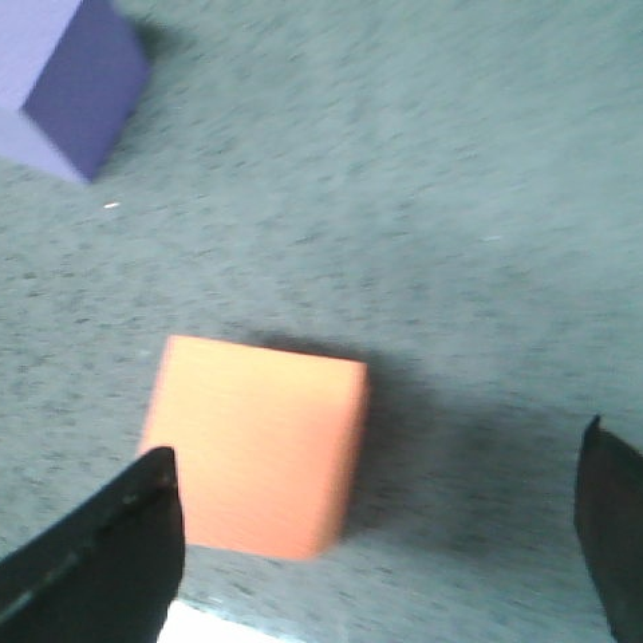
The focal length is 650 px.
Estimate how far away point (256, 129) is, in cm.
29.2
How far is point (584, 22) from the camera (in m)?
0.307
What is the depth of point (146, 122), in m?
0.291
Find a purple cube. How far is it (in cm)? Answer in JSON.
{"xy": [44, 77], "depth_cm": 23.1}
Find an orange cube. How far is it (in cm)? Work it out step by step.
Position in the image: (261, 422)
Edge pixels: (233, 549), (264, 348)
Apparent size = sqrt((264 - 233)**2 + (549 - 348)**2) = 203 px
Physical size ~ 5.7 cm
Depth = focal length * physical size / apparent size = 650 * 5.7 / 203 = 18.3 cm
